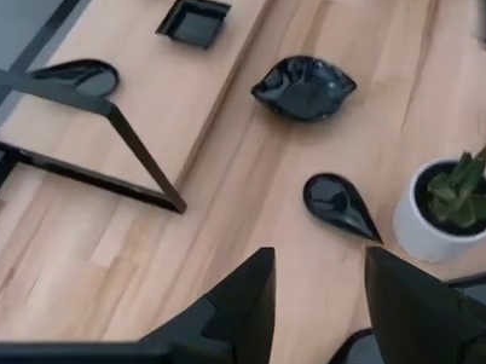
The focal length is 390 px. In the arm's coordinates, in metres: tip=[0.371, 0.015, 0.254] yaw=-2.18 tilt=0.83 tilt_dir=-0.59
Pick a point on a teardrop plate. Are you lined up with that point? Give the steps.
Teardrop plate: at (343, 206)
Going straight down, the gripper lands at: (305, 360)
Error right in the picture ≈ 0.039 m
Error up in the picture ≈ 0.136 m
Picture right, in the arm's axes = (cos(yaw), sin(yaw)) = (cos(-2.18), sin(-2.18)) = (-0.572, -0.820)
Picture up, in the arm's axes = (-sin(yaw), cos(yaw)) = (0.820, -0.572)
Move = error right * picture right + error up * picture up = 0.039 * (-0.572, -0.820) + 0.136 * (0.820, -0.572) = (0.089, -0.110) m
Goal = tip + move = (0.371, 0.015) + (0.089, -0.110) = (0.460, -0.095) m
Length of the move = sqrt(0.089^2 + (-0.110)^2) = 0.141 m
Lined up (within 0.02 m)? 0.141 >= 0.02, so no
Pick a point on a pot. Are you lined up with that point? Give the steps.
Pot: at (447, 208)
Going straight down, the gripper lands at: (305, 360)
Error right in the picture ≈ 0.112 m
Error up in the picture ≈ 0.102 m
Picture right, in the arm's axes = (cos(yaw), sin(yaw)) = (cos(-2.18), sin(-2.18)) = (-0.572, -0.820)
Picture up, in the arm's axes = (-sin(yaw), cos(yaw)) = (0.820, -0.572)
Move = error right * picture right + error up * picture up = 0.112 * (-0.572, -0.820) + 0.102 * (0.820, -0.572) = (0.020, -0.150) m
Goal = tip + move = (0.371, 0.015) + (0.020, -0.150) = (0.391, -0.135) m
Length of the move = sqrt(0.020^2 + (-0.150)^2) = 0.151 m
Lined up (within 0.02 m)? 0.151 >= 0.02, so no
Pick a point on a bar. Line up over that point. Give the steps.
Bar: at (65, 94)
Going straight down, the gripper lands at: (305, 360)
Error right in the picture ≈ -0.144 m
Error up in the picture ≈ 0.130 m
Picture right, in the arm's axes = (cos(yaw), sin(yaw)) = (cos(-2.18), sin(-2.18)) = (-0.572, -0.820)
Picture up, in the arm's axes = (-sin(yaw), cos(yaw)) = (0.820, -0.572)
Move = error right * picture right + error up * picture up = -0.144 * (-0.572, -0.820) + 0.130 * (0.820, -0.572) = (0.189, 0.044) m
Goal = tip + move = (0.371, 0.015) + (0.189, 0.044) = (0.560, 0.059) m
Length of the move = sqrt(0.189^2 + 0.044^2) = 0.194 m
Lined up before the move (within 0.02 m)? 0.194 >= 0.02, so no
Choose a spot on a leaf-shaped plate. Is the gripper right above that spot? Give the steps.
Leaf-shaped plate: at (305, 88)
Going straight down, the gripper lands at: (305, 360)
Error right in the picture ≈ 0.004 m
Error up in the picture ≈ 0.264 m
Picture right, in the arm's axes = (cos(yaw), sin(yaw)) = (cos(-2.18), sin(-2.18)) = (-0.572, -0.820)
Picture up, in the arm's axes = (-sin(yaw), cos(yaw)) = (0.820, -0.572)
Move = error right * picture right + error up * picture up = 0.004 * (-0.572, -0.820) + 0.264 * (0.820, -0.572) = (0.214, -0.154) m
Goal = tip + move = (0.371, 0.015) + (0.214, -0.154) = (0.585, -0.139) m
Length of the move = sqrt(0.214^2 + (-0.154)^2) = 0.264 m
Lined up (within 0.02 m)? 0.264 >= 0.02, so no
